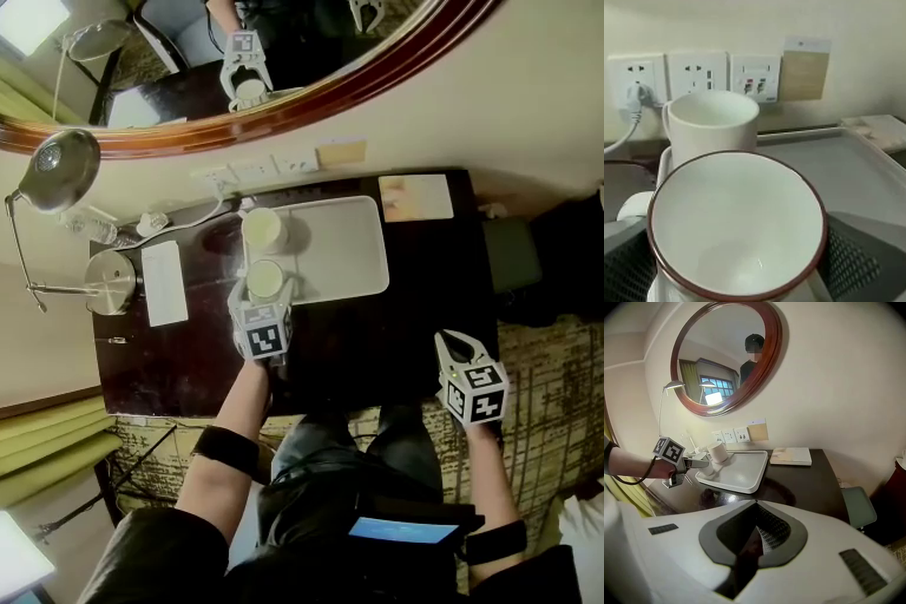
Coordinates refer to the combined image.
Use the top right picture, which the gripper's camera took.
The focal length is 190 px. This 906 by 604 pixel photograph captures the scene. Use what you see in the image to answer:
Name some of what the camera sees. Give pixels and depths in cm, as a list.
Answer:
- tray [892, 178]: 25.5 cm
- cup [737, 231]: 10.3 cm

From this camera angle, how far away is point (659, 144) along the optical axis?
299 millimetres

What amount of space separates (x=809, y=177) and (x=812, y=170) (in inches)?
0.67

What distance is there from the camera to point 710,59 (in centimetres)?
26.6

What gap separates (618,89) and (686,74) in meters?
0.111

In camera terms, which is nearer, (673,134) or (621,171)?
(673,134)

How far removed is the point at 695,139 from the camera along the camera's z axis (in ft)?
0.468

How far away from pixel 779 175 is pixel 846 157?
21.7 cm

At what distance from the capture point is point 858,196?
8.94 inches

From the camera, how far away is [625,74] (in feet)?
0.769

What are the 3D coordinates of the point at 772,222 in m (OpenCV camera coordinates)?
(0.010, 0.040, 0.107)

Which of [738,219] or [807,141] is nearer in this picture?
[738,219]

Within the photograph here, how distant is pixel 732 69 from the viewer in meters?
0.286

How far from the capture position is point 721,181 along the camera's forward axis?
0.362ft

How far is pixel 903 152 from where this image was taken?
0.337 metres

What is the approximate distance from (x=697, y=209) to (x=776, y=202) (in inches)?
1.73

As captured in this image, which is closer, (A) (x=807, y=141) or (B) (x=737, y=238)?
(B) (x=737, y=238)

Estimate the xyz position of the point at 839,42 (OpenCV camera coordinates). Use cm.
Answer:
(16.9, -20.4, 32.3)
